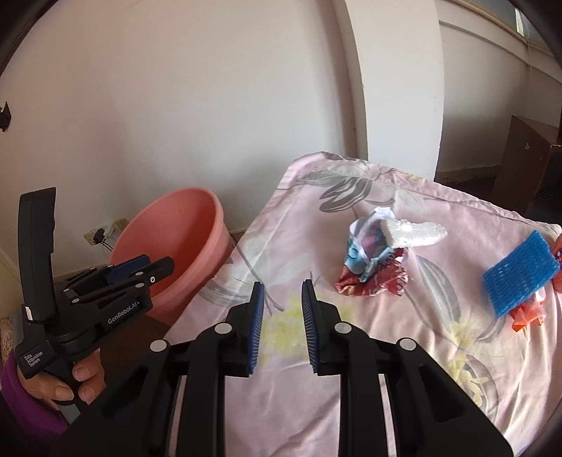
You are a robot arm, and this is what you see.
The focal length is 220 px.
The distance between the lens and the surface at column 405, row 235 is 0.181 m.
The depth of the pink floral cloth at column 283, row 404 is 0.140 m.
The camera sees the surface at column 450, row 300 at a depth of 0.158 m.
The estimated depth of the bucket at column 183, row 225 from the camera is 0.388 m.
